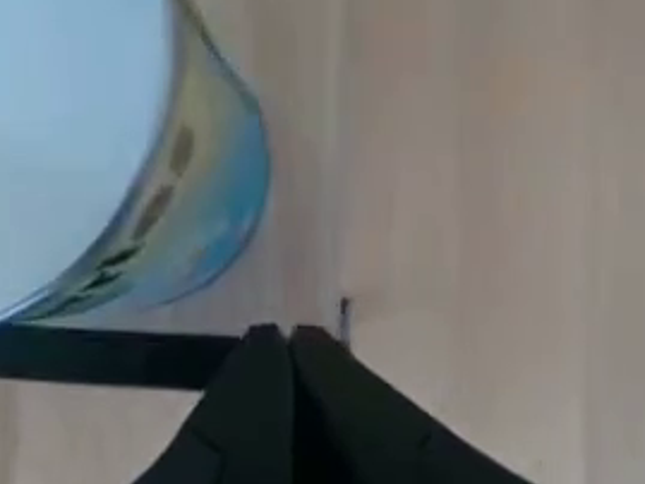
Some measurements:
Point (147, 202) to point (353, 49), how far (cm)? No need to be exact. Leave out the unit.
24
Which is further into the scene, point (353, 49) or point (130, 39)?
point (353, 49)
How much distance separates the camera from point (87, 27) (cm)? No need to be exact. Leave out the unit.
10
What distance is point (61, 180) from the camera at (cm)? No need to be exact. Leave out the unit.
10
